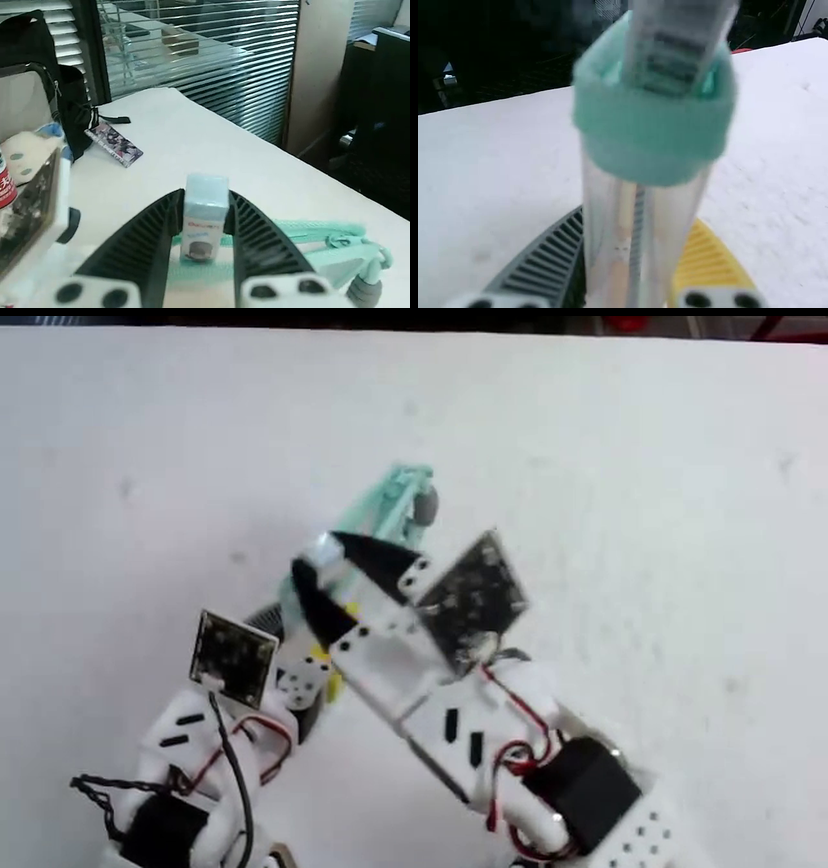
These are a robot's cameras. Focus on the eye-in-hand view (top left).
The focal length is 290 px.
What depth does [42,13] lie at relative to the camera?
44.8cm

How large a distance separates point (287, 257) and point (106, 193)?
40.5 cm

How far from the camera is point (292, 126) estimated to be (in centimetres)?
124.4

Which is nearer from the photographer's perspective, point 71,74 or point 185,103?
point 71,74

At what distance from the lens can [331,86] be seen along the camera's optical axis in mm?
1352

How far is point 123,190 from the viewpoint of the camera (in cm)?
45.8

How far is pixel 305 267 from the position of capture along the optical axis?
0.287 feet

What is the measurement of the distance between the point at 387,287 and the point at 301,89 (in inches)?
35.37

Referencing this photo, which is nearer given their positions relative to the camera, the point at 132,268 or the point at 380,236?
the point at 132,268

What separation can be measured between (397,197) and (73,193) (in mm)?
757

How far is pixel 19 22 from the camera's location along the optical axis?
41.9 cm

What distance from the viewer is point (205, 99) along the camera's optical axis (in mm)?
956

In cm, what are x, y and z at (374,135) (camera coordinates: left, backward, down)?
(-42.4, -75.5, -4.8)

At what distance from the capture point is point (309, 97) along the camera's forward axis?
1238 millimetres

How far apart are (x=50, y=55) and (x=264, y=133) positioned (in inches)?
39.20

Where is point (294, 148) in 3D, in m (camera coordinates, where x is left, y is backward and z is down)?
(-0.391, -1.368, -0.026)

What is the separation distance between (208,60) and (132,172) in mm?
533

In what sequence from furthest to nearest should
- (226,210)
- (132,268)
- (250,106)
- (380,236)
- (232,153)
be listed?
1. (250,106)
2. (232,153)
3. (380,236)
4. (226,210)
5. (132,268)

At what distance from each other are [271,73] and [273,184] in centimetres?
75.5

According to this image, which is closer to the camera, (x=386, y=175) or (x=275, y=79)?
(x=386, y=175)

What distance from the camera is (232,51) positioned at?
95.2cm

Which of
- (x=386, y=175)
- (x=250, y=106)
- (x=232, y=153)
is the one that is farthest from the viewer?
(x=250, y=106)

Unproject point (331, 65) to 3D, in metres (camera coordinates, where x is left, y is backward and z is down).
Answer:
(-0.516, -1.250, -0.383)
